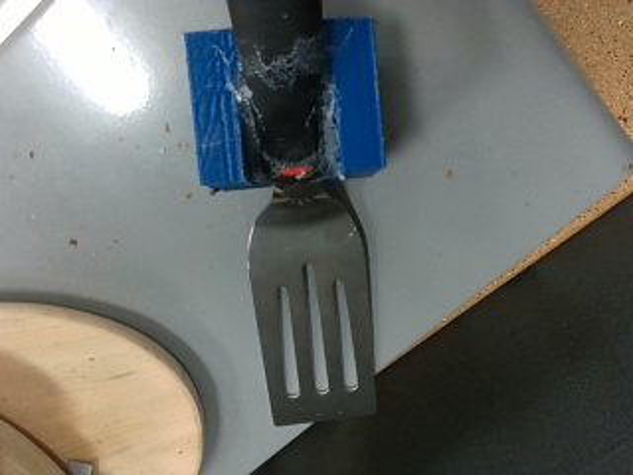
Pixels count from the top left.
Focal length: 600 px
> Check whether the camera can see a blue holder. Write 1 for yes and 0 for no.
1
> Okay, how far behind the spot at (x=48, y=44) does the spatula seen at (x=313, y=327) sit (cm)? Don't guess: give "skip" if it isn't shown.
3.8
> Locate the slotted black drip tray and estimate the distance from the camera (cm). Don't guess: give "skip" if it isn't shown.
skip
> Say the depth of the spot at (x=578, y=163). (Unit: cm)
21.6
